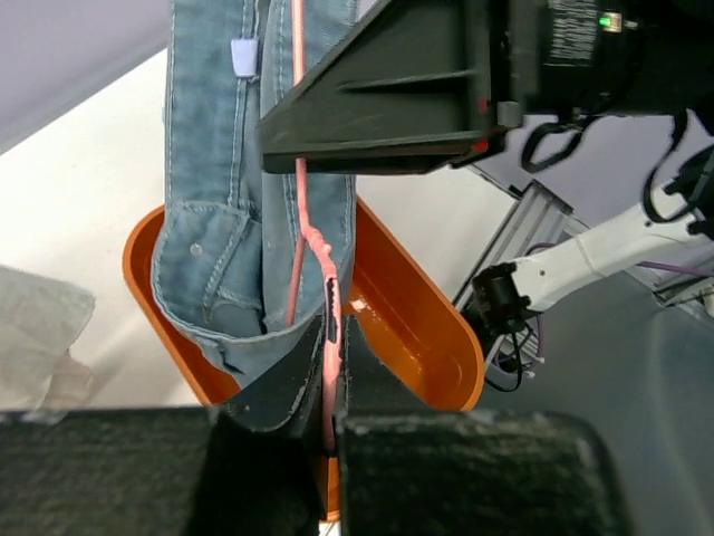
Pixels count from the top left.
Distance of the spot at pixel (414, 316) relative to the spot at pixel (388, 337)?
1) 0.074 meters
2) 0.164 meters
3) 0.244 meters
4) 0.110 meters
1
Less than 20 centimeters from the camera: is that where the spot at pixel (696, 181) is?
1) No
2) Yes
1
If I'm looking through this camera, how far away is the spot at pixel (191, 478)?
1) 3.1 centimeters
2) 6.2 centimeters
1
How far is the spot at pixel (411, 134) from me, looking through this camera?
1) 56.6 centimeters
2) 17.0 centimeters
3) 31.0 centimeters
2
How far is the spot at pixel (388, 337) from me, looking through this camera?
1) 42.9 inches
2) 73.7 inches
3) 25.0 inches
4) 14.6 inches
3
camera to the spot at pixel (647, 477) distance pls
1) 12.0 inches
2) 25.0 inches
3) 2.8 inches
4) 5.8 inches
2
